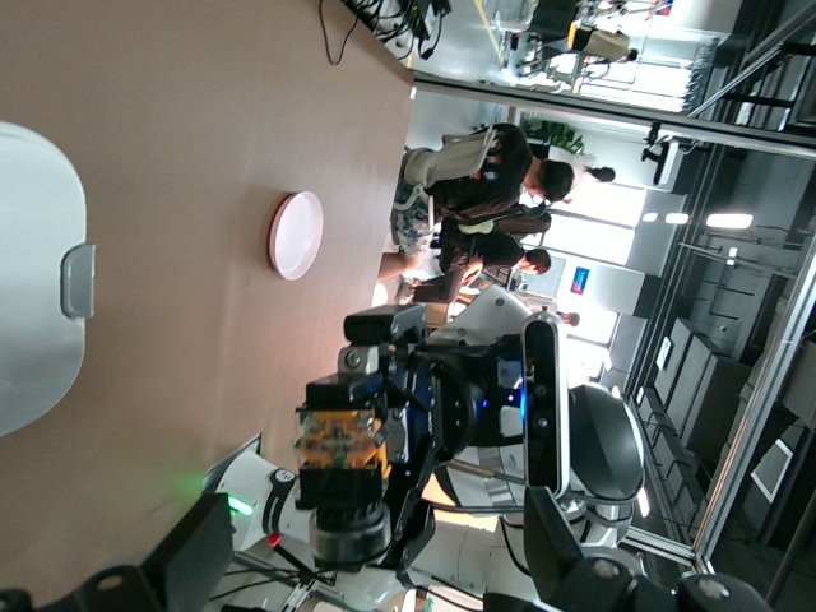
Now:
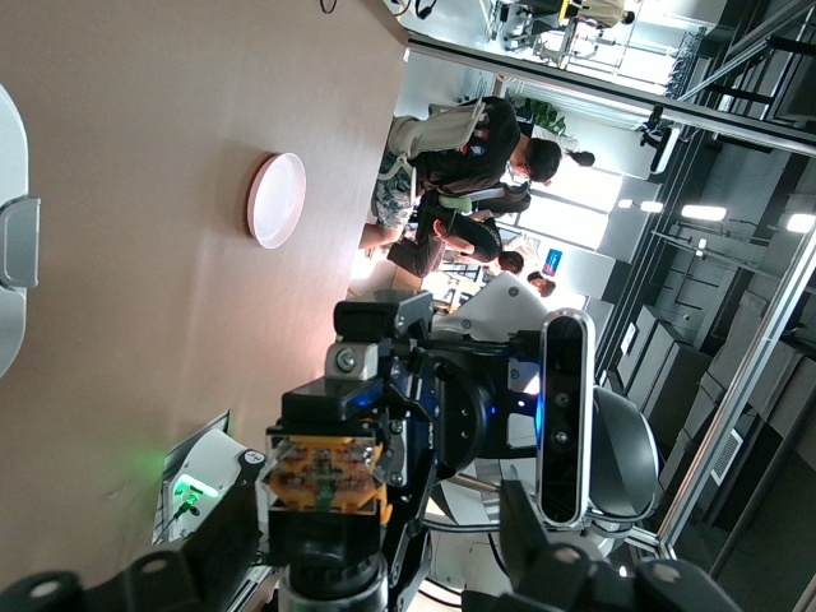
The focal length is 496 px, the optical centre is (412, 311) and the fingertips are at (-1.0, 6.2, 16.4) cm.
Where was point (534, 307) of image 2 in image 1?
[518, 314]
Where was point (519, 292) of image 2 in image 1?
[505, 302]
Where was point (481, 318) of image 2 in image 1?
[473, 326]
